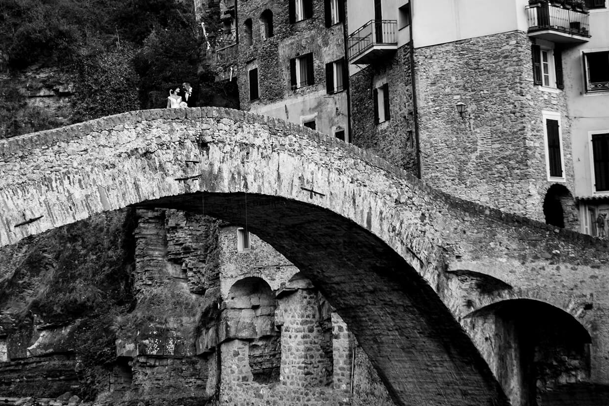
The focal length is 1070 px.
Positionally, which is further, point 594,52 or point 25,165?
point 594,52

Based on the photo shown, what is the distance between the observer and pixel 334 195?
18.6 metres

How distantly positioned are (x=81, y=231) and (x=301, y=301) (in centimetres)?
1592

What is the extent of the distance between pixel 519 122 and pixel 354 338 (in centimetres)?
704

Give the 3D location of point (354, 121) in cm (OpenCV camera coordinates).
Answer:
(150, -248, 3290)

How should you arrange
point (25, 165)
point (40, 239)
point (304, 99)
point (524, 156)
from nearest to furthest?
point (25, 165), point (524, 156), point (304, 99), point (40, 239)

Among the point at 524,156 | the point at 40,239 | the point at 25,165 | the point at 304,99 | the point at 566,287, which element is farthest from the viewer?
the point at 40,239

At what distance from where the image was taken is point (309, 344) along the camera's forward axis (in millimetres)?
28936

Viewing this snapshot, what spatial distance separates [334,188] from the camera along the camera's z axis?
1860cm

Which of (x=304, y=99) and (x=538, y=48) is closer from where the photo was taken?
(x=538, y=48)

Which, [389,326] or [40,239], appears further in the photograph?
[40,239]

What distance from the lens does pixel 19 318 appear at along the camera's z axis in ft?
136

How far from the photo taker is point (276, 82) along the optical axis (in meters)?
37.1

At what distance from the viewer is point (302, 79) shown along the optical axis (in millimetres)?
35892

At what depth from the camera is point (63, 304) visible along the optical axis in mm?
40819

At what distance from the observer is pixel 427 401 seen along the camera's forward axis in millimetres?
23400

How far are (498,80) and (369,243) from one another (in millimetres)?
10318

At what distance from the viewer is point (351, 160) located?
19.1 m

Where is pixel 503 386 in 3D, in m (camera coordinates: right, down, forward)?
(3.80, 3.53, 21.71)

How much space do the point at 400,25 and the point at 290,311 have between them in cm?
859

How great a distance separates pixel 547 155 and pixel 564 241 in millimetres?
7447

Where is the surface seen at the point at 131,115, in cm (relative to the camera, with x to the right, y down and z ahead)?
(-258, -130, 1585)

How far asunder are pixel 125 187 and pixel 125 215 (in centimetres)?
2438
